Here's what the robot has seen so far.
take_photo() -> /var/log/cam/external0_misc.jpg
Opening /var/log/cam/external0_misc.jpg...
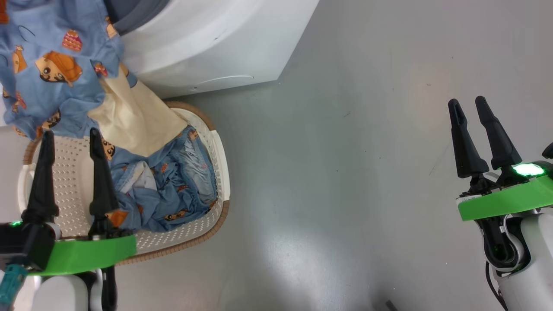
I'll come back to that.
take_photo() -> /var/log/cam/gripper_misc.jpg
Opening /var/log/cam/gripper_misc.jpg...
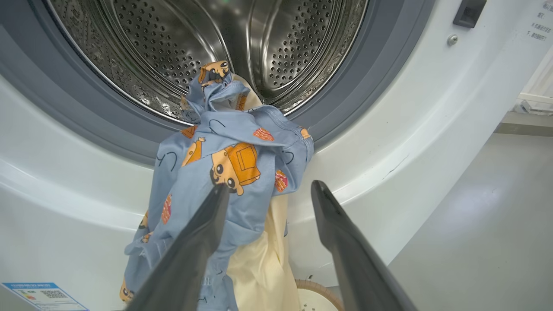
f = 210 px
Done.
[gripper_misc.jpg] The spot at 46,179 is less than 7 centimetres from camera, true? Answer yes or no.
No

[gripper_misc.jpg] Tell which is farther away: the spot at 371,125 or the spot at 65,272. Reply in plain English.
The farther one is the spot at 65,272.

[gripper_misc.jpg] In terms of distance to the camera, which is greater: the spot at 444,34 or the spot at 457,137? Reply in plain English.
The spot at 457,137 is the farther one.

